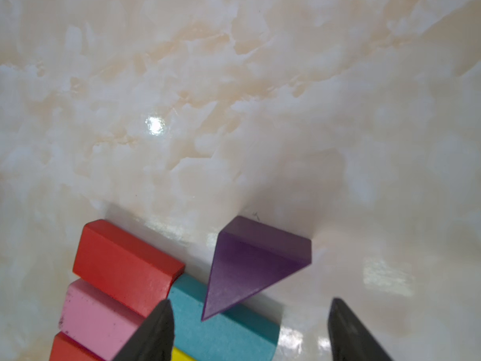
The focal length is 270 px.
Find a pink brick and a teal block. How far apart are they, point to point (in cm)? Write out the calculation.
Pink brick: at (99, 322), depth ≈ 15.4 cm
Teal block: at (231, 342), depth ≈ 13.4 cm
Offset in the image plane ≈ 7.8 cm
Depth offset = 15.4 − 13.4 = 2.0 cm
Straight-line distance = √(offset in the image plane² + depth offset²) = √(7.8² + 2.0²) = 8.1 cm
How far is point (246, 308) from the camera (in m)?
0.146
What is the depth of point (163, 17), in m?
0.152
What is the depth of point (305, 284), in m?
0.141
